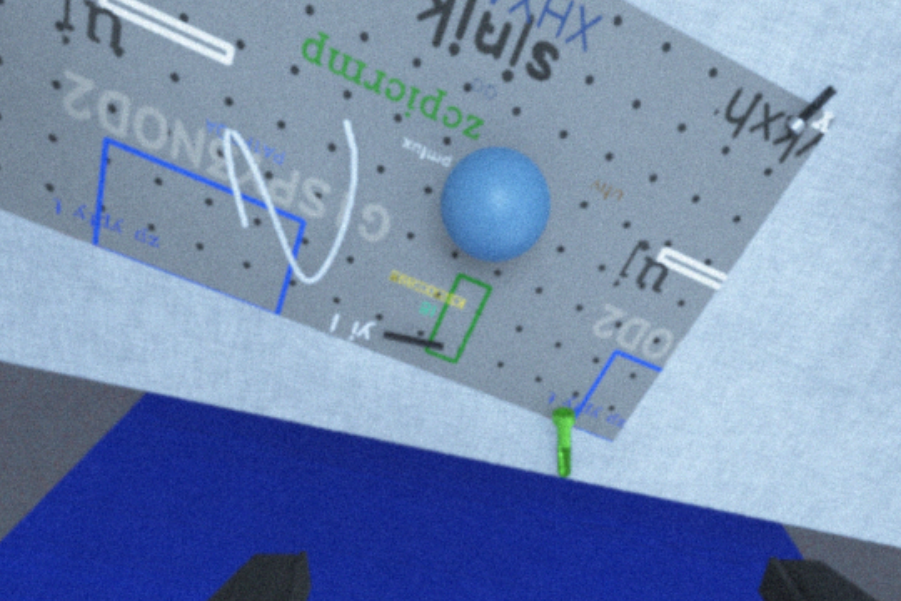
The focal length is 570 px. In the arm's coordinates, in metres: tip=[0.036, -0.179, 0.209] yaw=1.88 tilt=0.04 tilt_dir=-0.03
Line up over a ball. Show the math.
Ball: pixel (494, 204)
Where the gripper would land: (498, 240)
Error right in the picture ≈ -0.002 m
Error up in the picture ≈ 0.017 m
Picture right, in the arm's axes = (cos(yaw), sin(yaw)) = (cos(1.88), sin(1.88)) = (-0.304, 0.953)
Picture up, in the arm's axes = (-sin(yaw), cos(yaw)) = (-0.953, -0.304)
Move = error right * picture right + error up * picture up = -0.002 * (-0.304, 0.953) + 0.017 * (-0.953, -0.304) = (-0.016, -0.007) m
Goal = tip + move = (0.036, -0.179) + (-0.016, -0.007) = (0.020, -0.186) m
Distance to move = sqrt((-0.016)^2 + (-0.007)^2) = 0.017 m
Lined up before the move (within 0.02 m)? 0.017 < 0.02, so yes
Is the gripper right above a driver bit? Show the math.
Driver bit: pixel (412, 341)
Where the gripper would land: (498, 240)
Error right in the picture ≈ -0.048 m
Error up in the picture ≈ -0.079 m
Picture right, in the arm's axes = (cos(yaw), sin(yaw)) = (cos(1.88), sin(1.88)) = (-0.304, 0.953)
Picture up, in the arm's axes = (-sin(yaw), cos(yaw)) = (-0.953, -0.304)
Move = error right * picture right + error up * picture up = -0.048 * (-0.304, 0.953) + (-0.079) * (-0.953, -0.304) = (0.090, -0.022) m
Goal = tip + move = (0.036, -0.179) + (0.090, -0.022) = (0.126, -0.201) m
Distance to move = sqrt(0.090^2 + (-0.022)^2) = 0.093 m
Lined up (within 0.02 m)? 0.093 >= 0.02, so no
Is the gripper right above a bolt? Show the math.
Bolt: pixel (563, 438)
Where the gripper would land: (498, 240)
Error right in the picture ≈ 0.052 m
Error up in the picture ≈ -0.146 m
Picture right, in the arm's axes = (cos(yaw), sin(yaw)) = (cos(1.88), sin(1.88)) = (-0.304, 0.953)
Picture up, in the arm's axes = (-sin(yaw), cos(yaw)) = (-0.953, -0.304)
Move = error right * picture right + error up * picture up = 0.052 * (-0.304, 0.953) + (-0.146) * (-0.953, -0.304) = (0.123, 0.094) m
Goal = tip + move = (0.036, -0.179) + (0.123, 0.094) = (0.159, -0.085) m
Distance to move = sqrt(0.123^2 + 0.094^2) = 0.155 m
Lined up (within 0.02 m)? 0.155 >= 0.02, so no
